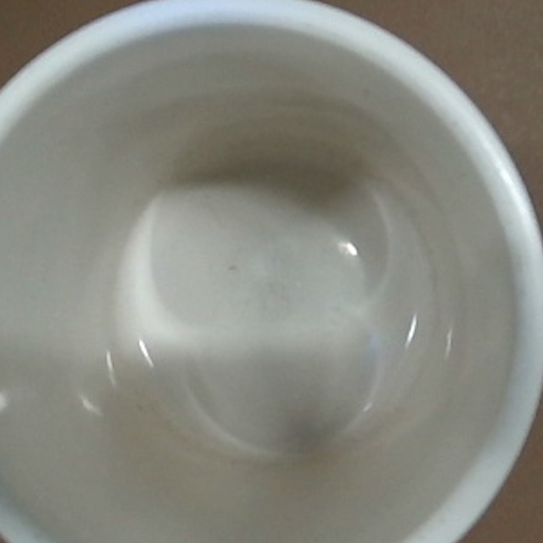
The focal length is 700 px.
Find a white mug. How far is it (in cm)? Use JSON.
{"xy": [232, 297], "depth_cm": 17.4}
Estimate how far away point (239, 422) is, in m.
0.176
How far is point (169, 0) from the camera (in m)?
0.105
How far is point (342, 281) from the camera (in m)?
0.171
